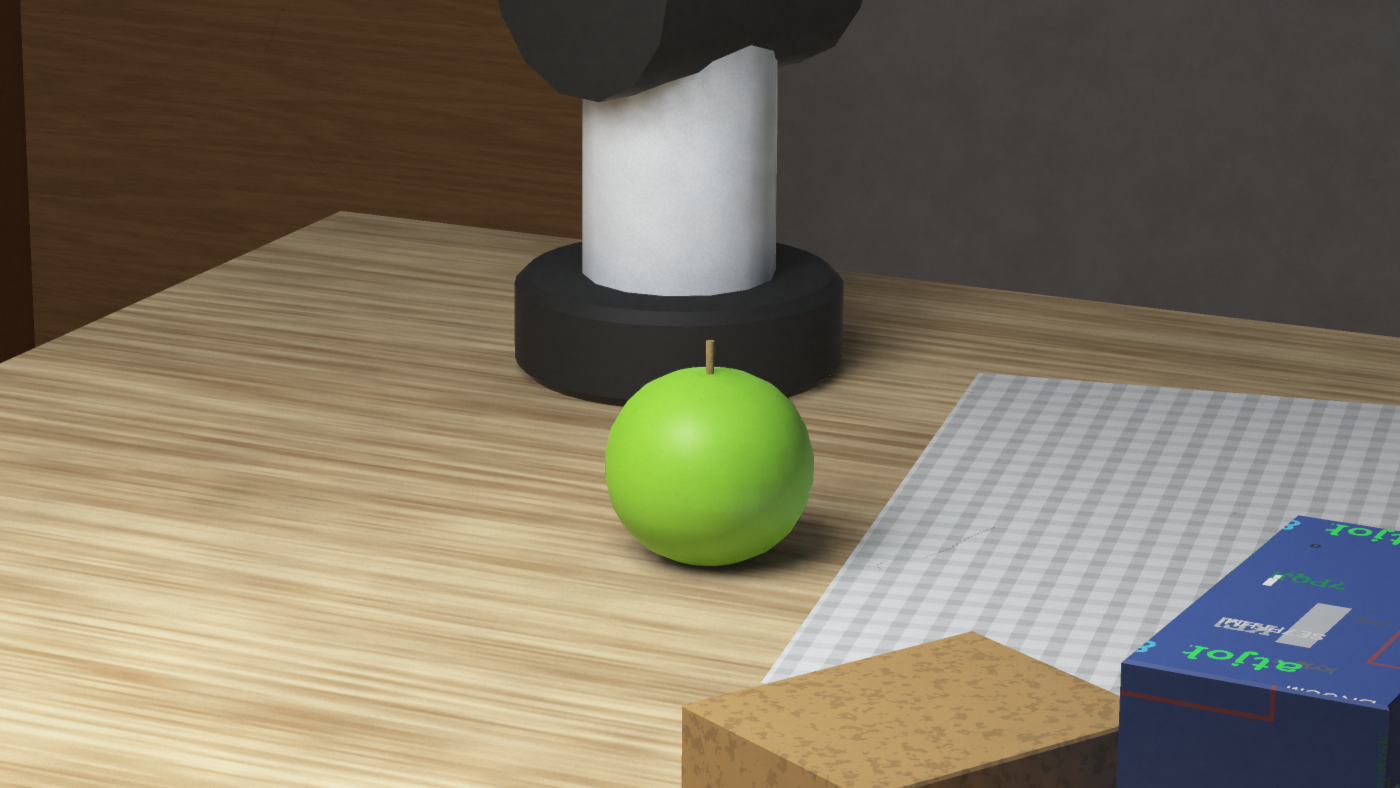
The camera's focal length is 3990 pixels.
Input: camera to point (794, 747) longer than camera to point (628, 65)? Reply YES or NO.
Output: NO
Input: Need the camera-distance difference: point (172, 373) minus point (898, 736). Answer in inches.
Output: It's 16.4 inches farther away.
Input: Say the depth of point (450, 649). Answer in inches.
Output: About 45.0 inches from the camera.
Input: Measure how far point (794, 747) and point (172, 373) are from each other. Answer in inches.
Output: Looks like 19.0 inches.
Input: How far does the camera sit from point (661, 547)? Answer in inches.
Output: Close to 47.2 inches.
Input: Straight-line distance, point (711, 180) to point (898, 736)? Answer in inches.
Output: 16.2 inches
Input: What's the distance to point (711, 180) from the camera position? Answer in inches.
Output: It's roughly 54.0 inches from the lens.
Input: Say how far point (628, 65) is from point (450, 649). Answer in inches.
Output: About 10.8 inches.
